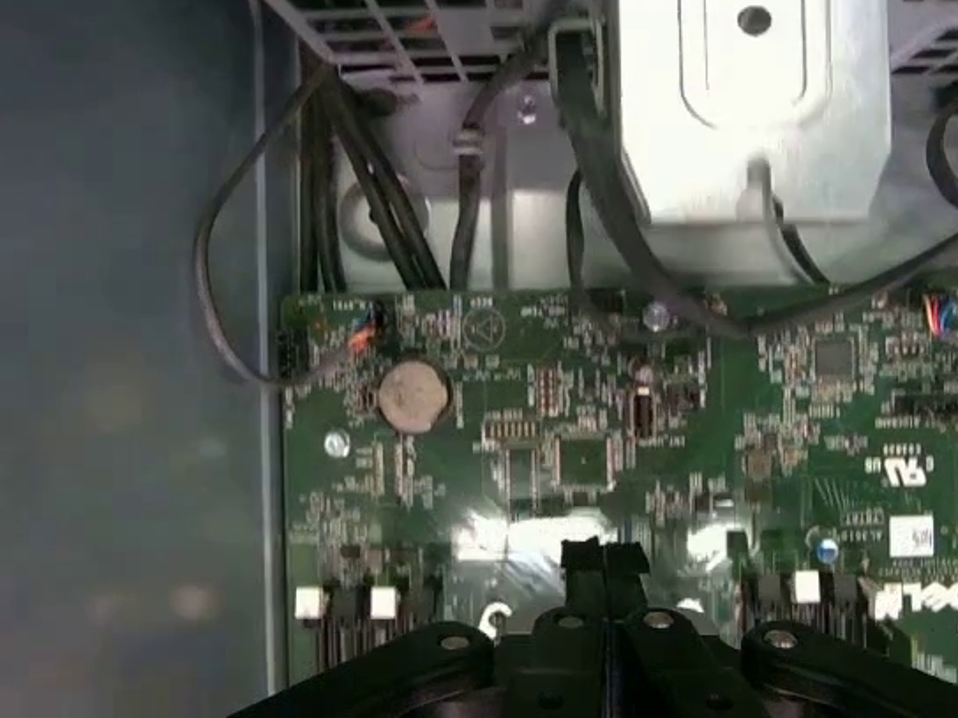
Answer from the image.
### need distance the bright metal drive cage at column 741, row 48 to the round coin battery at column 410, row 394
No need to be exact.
130mm

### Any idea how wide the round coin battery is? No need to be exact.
22mm

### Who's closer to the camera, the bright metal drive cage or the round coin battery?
the bright metal drive cage

